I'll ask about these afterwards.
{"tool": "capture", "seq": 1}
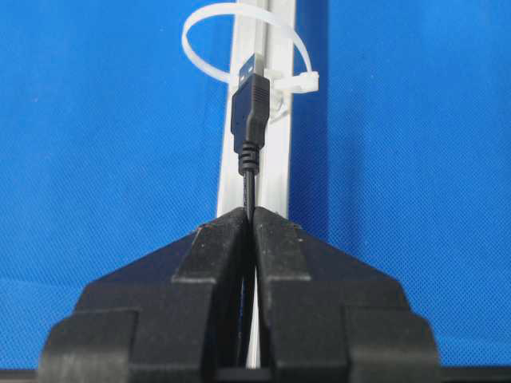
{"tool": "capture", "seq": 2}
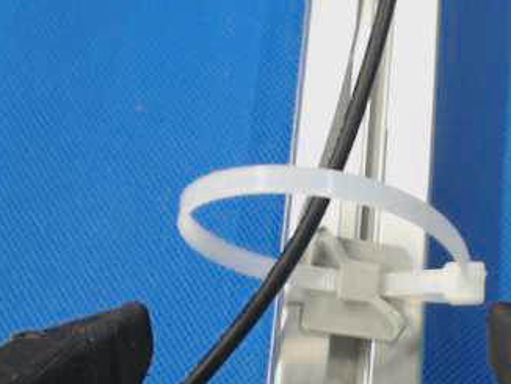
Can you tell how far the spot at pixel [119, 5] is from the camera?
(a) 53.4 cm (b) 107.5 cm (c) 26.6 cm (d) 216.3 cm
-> c
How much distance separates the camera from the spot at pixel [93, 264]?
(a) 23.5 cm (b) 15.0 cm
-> a
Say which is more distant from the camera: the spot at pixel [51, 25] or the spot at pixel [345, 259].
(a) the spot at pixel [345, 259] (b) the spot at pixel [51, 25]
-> b
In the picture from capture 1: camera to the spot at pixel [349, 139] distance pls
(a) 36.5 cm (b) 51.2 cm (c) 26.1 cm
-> c
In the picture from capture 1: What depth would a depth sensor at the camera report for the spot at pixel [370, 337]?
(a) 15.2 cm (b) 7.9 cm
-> b
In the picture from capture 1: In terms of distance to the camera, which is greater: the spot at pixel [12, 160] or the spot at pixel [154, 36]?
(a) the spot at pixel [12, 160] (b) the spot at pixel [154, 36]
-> b
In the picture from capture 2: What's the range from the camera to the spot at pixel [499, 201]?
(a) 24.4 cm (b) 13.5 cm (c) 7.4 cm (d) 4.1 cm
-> a
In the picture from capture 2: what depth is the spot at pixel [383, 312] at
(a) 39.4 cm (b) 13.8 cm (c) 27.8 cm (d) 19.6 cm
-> d
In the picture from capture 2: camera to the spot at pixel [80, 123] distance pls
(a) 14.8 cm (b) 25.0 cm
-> b
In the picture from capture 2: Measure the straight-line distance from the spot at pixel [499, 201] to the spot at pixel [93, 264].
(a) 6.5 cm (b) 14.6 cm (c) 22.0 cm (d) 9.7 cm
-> d
